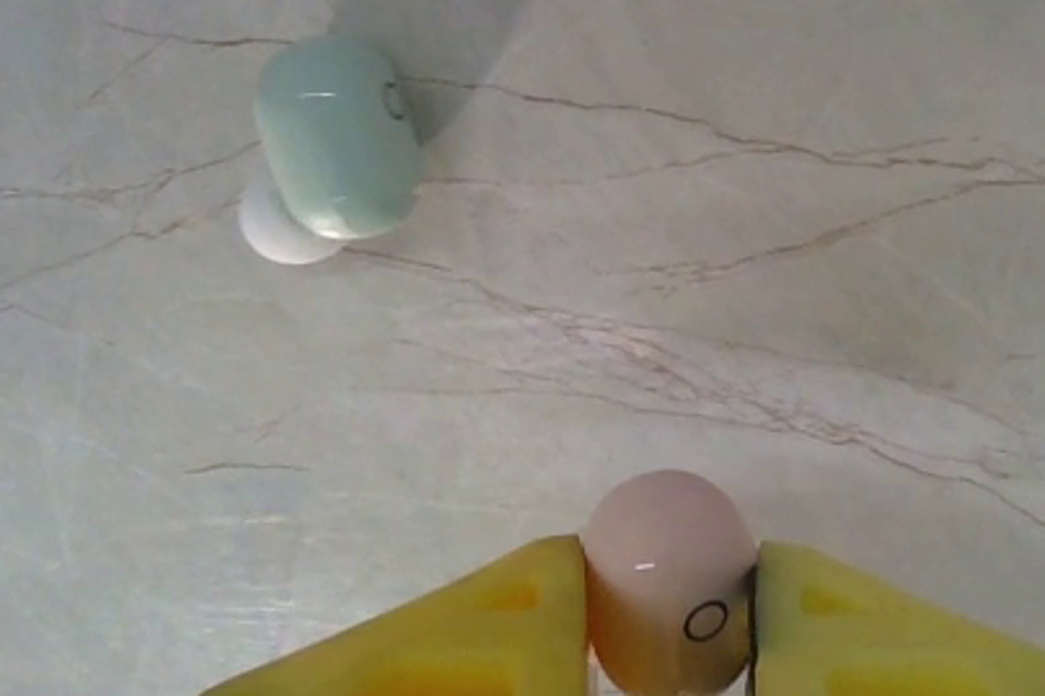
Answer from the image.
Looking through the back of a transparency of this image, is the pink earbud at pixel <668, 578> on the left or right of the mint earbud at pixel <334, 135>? left
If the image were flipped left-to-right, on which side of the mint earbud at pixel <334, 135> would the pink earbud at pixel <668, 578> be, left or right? left
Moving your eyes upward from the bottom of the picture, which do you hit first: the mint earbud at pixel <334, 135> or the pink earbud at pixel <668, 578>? the pink earbud
